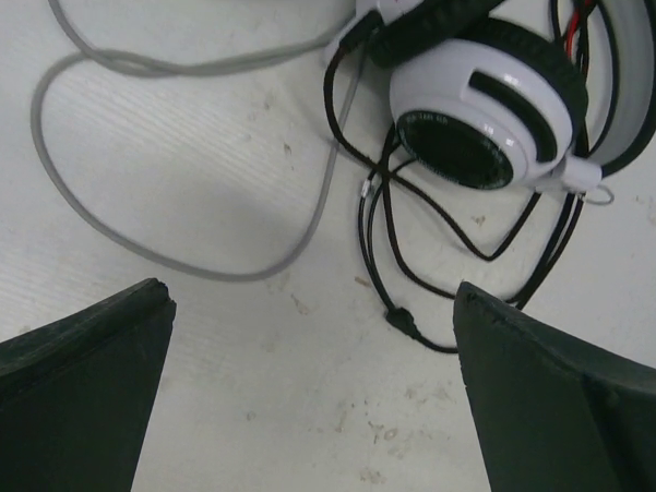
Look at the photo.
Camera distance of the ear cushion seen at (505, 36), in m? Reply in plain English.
0.208 meters.

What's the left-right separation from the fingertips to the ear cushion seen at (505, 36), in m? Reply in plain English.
0.084 meters right to line up with the ear cushion seen at (505, 36).

